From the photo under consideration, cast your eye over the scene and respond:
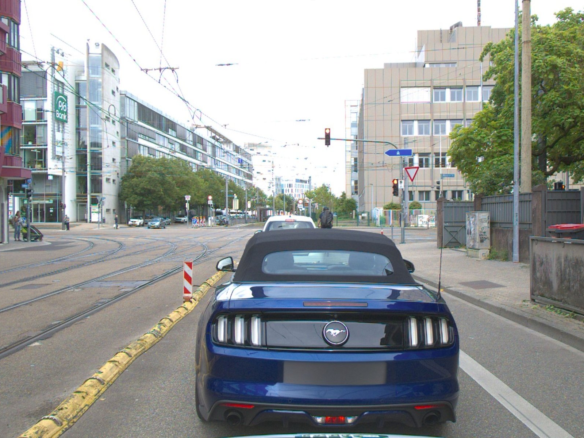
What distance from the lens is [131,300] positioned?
35.4ft

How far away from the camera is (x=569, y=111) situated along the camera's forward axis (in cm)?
2402

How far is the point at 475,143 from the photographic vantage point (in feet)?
90.4

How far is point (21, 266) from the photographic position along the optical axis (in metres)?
18.4

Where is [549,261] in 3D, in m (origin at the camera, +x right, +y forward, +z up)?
(3.97, 8.99, -0.62)

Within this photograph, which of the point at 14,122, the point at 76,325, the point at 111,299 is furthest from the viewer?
the point at 14,122

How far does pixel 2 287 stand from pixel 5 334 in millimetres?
6033

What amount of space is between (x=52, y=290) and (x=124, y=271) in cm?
424

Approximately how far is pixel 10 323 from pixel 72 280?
18.8 feet

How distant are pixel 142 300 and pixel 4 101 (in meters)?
22.3

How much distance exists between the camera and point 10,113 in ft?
105

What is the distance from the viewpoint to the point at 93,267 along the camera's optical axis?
1749 centimetres

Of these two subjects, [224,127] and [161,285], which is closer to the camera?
[161,285]

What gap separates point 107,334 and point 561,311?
6359 mm

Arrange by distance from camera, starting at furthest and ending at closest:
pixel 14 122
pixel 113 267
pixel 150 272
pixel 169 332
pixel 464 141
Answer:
pixel 14 122
pixel 464 141
pixel 113 267
pixel 150 272
pixel 169 332

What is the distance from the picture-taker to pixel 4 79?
31852 mm

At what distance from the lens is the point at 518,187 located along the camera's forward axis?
15.9 meters

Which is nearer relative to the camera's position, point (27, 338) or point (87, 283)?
point (27, 338)

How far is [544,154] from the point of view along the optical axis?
29.6 metres

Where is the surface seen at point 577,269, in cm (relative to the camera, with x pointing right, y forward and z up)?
(401, 815, -67)

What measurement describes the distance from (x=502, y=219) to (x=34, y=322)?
13401 millimetres

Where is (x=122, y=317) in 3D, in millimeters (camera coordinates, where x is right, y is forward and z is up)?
(-2554, 8967, -1409)

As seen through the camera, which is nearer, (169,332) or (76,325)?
(169,332)
